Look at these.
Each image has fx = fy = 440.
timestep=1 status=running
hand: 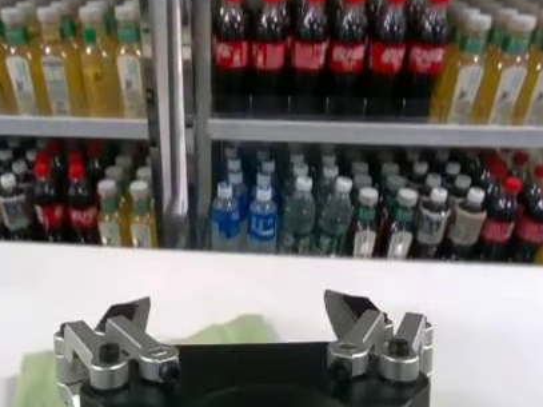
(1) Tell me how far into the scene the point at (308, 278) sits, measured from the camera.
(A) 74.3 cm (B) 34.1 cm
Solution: B
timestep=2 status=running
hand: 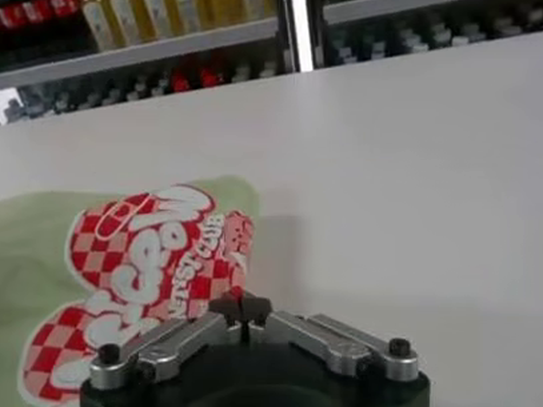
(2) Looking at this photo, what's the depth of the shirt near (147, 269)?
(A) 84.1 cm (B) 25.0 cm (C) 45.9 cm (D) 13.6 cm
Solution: B
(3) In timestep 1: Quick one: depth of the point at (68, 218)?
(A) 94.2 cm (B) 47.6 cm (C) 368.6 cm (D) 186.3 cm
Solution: A
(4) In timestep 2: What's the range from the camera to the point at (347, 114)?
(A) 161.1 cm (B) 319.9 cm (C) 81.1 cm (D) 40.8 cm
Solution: D
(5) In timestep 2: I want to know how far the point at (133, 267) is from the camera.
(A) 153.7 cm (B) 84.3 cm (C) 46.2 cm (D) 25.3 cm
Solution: D
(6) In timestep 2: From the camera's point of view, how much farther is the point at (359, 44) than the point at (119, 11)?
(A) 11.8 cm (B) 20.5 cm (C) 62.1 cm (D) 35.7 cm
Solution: B
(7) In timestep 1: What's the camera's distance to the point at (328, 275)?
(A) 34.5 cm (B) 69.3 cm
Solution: A
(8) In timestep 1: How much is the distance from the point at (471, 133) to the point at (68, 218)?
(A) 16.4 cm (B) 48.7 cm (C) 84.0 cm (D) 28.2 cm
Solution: C
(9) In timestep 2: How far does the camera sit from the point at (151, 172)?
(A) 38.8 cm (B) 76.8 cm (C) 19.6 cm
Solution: A
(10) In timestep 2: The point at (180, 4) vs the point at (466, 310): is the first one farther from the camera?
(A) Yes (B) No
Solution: A
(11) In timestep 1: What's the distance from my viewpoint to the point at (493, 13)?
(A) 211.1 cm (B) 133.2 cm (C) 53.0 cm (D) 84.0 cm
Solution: D
